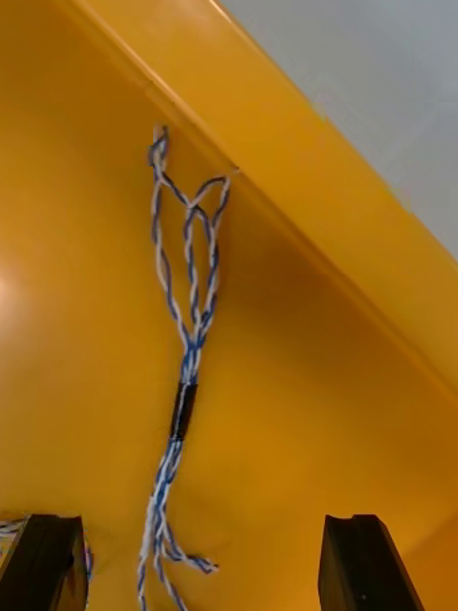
distance camera to pixel (116, 138): 0.144 m
pixel (4, 32) depth estimate: 0.134 m
estimated depth of pixel (340, 344): 0.168 m
pixel (301, 388) camera range: 0.172 m
pixel (404, 145) depth: 0.154 m
